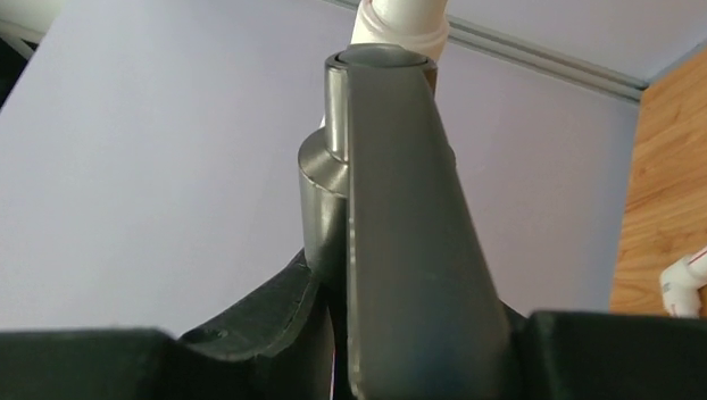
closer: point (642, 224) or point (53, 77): point (642, 224)
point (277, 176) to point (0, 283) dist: 40 centimeters
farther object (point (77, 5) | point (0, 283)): point (77, 5)
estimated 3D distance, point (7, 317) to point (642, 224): 86 centimeters
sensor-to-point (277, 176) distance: 74 centimeters
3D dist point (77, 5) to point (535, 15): 73 centimeters
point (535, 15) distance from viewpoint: 72 centimeters
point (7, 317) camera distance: 67 centimeters
